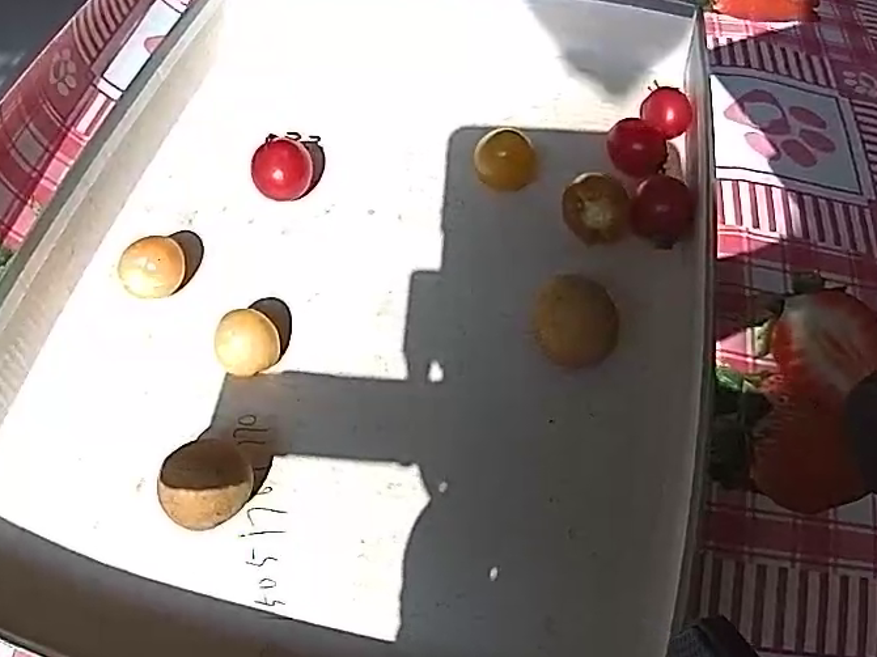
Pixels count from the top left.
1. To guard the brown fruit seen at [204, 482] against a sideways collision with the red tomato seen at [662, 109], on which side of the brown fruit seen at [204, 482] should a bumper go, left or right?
right
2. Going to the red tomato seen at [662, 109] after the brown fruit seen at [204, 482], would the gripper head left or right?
right
